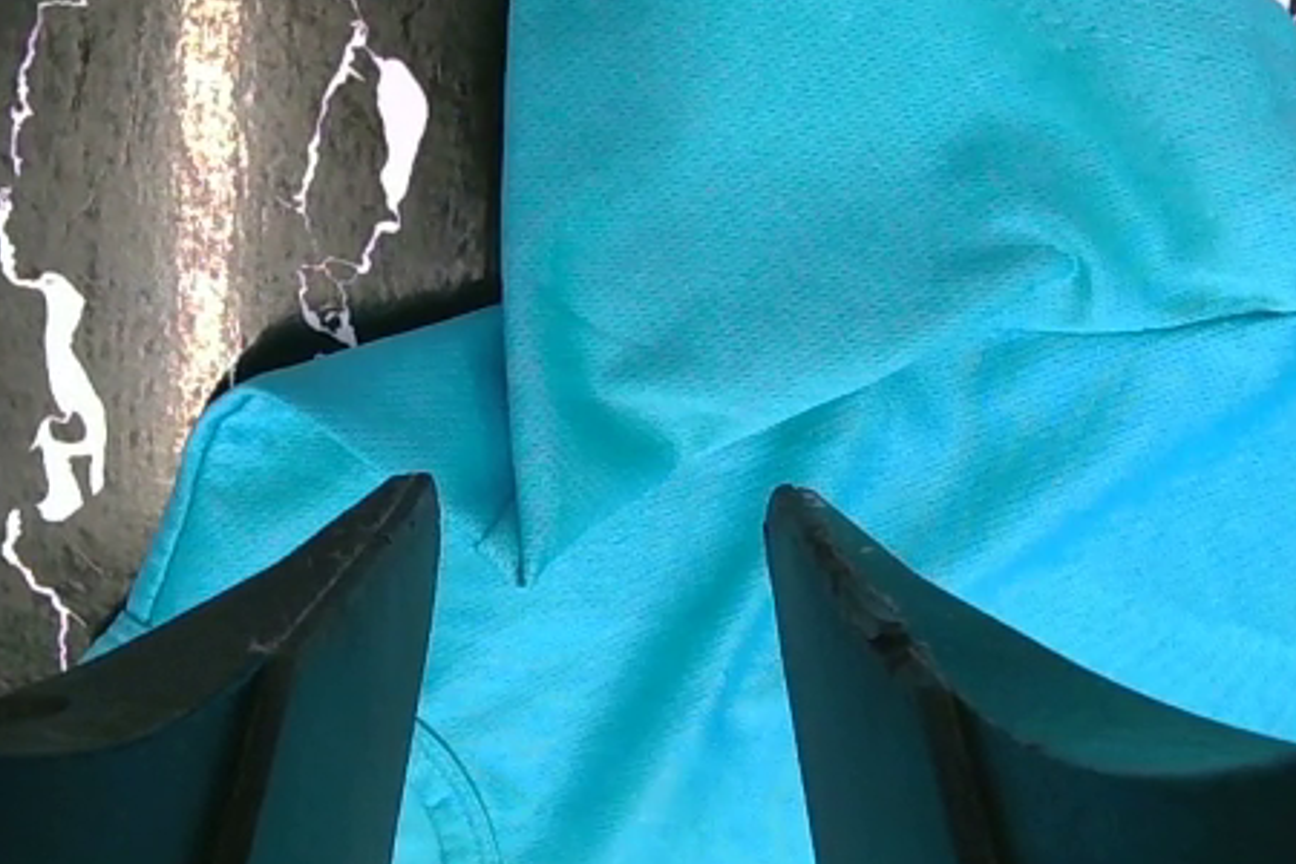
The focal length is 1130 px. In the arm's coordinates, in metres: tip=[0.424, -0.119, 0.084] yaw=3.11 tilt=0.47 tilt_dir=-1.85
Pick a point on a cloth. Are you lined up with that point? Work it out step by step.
Cloth: at (911, 182)
Where the gripper would land: (570, 351)
Error right in the picture ≈ 0.062 m
Error up in the picture ≈ 0.027 m
Picture right, in the arm's axes = (cos(yaw), sin(yaw)) = (cos(3.11), sin(3.11)) = (-1.000, 0.032)
Picture up, in the arm's axes = (-sin(yaw), cos(yaw)) = (-0.032, -1.000)
Move = error right × picture right + error up × picture up = 0.062 × (-1.000, 0.032) + 0.027 × (-0.032, -1.000) = (-0.063, -0.025) m
Goal = tip + move = (0.424, -0.119) + (-0.063, -0.025) = (0.361, -0.144) m
Length of the move = √((-0.063)² + (-0.025)²) = 0.068 m
Lined up (within 0.02 m)? 0.068 ≥ 0.02, so no
